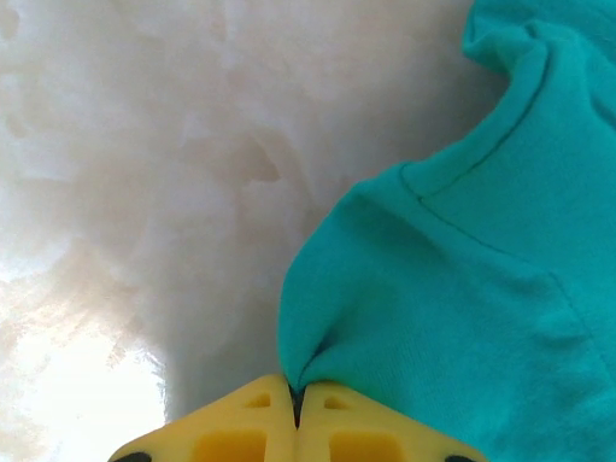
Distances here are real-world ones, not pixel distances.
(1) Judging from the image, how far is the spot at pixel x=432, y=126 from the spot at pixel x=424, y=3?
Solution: ~0.031 m
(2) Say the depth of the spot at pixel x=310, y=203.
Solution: ~0.124 m
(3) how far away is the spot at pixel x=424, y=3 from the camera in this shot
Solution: ~0.121 m
